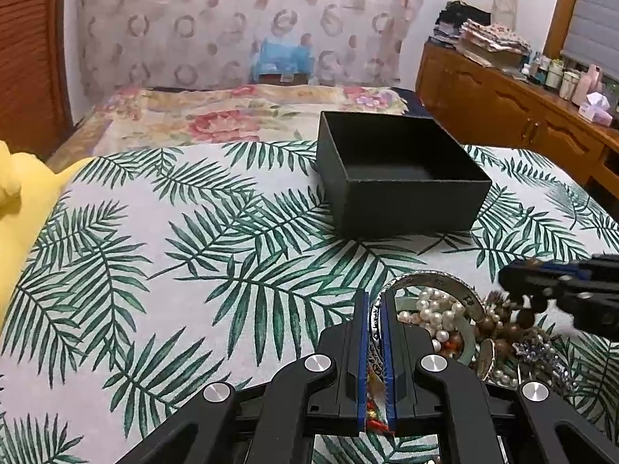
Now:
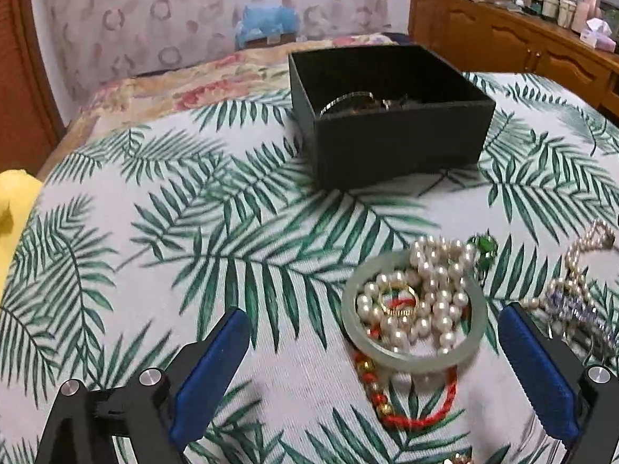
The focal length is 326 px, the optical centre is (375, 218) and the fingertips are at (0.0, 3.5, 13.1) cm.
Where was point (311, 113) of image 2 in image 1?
[343, 174]
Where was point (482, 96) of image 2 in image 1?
[481, 174]
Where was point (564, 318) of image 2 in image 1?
[530, 361]
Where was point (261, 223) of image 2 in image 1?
[288, 259]
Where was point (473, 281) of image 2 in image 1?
[463, 326]
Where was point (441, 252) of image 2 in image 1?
[441, 302]
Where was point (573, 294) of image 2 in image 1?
[539, 343]
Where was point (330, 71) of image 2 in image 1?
[356, 133]
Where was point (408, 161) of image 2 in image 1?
[415, 223]
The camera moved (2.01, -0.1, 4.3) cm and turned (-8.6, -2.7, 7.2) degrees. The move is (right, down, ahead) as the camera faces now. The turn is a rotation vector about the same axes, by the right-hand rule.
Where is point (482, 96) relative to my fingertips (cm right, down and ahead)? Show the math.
In image 1: (481, 174)
Lens distortion: too large to triangulate
Depth ≈ 21.9 cm
Right of the camera ≈ 7.9 cm
Down from the camera ≈ -9.0 cm
From the fingertips = (right, down, depth) - fingertips = (7.9, -9.0, 21.9) - (0.0, 3.5, 13.1) = (7.9, -12.5, 8.8) cm
Between the fingers? no
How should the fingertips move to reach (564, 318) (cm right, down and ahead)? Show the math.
In image 1: (530, 361)
Lens distortion: too large to triangulate
Depth ≈ 14.3 cm
Right of the camera ≈ 9.8 cm
Down from the camera ≈ 5.2 cm
From the fingertips = (right, down, depth) - fingertips = (9.8, 5.2, 14.3) - (0.0, 3.5, 13.1) = (9.8, 1.7, 1.2) cm
Between the fingers? no
